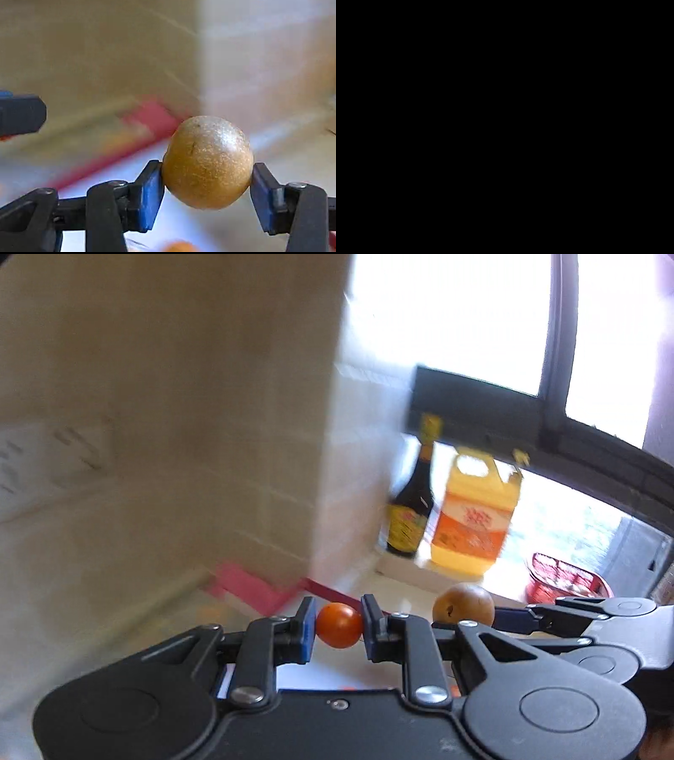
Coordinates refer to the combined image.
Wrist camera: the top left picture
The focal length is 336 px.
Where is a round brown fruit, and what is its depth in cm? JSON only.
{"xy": [207, 162], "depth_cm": 12.1}
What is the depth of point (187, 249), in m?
0.279
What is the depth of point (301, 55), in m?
0.433
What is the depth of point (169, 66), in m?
0.430
